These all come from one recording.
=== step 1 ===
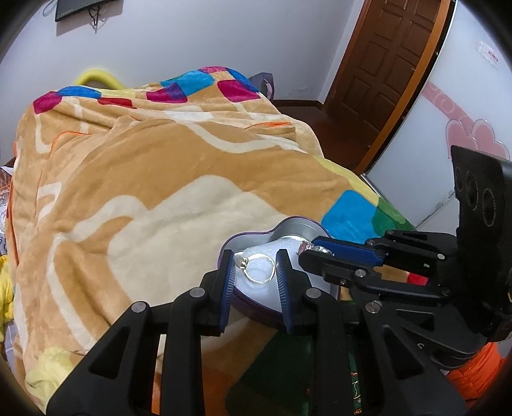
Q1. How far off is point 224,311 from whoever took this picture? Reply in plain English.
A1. Close to 7.5 centimeters.

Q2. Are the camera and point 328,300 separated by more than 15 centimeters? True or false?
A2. False

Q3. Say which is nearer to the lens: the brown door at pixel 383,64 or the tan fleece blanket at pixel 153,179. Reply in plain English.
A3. the tan fleece blanket

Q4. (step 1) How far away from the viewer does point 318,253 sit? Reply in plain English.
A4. I'd say 13.1 centimeters.

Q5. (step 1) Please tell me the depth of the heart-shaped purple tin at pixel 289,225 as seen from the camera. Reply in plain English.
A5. Its depth is about 17.8 centimeters.

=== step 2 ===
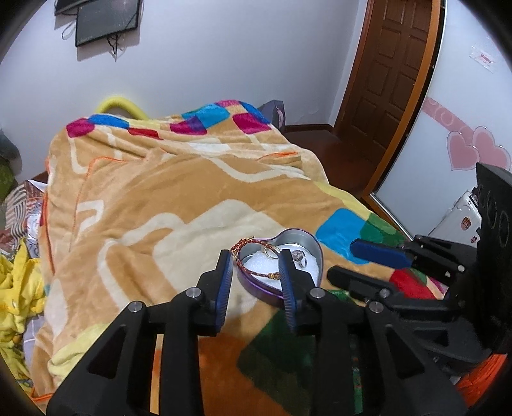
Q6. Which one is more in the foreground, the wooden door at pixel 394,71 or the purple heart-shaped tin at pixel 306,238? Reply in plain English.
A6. The purple heart-shaped tin.

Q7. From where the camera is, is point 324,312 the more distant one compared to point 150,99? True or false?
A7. False

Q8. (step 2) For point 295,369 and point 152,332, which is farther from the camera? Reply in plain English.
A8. point 295,369

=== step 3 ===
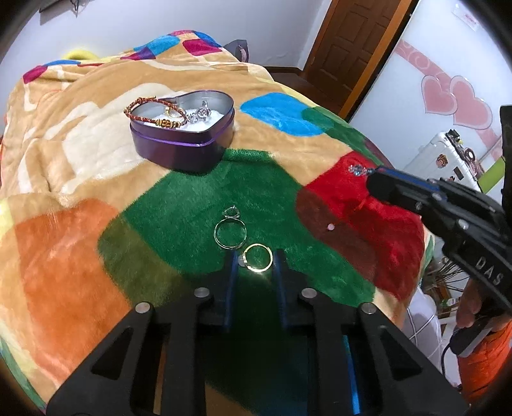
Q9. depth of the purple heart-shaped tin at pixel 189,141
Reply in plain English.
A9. Close to 12.5 centimeters.

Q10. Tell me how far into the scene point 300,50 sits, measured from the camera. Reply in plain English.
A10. Depth: 154.4 centimeters.

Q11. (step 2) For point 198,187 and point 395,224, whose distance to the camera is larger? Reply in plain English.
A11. Point 395,224 is further.

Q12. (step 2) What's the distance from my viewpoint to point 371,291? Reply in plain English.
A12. About 10.5 centimeters.

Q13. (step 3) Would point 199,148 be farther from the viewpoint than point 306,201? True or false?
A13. False

